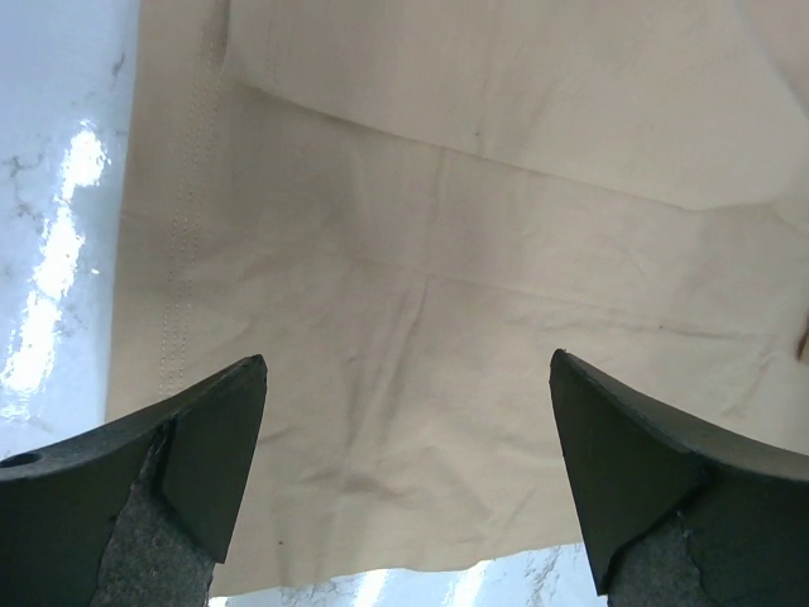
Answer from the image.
Along the gripper's forward direction, how far do the fingertips have left to the tan cloth @ (406, 259)? Use meters.
Answer:
0.064
